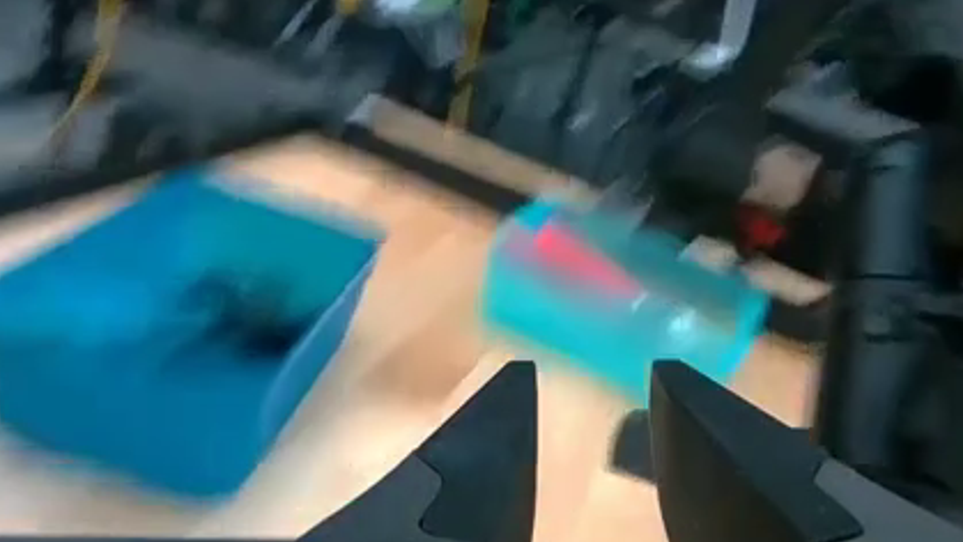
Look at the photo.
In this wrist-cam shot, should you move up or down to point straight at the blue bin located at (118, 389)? Down.
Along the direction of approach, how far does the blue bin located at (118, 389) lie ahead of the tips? 6.0 inches forward.
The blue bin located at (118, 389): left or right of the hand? Left!
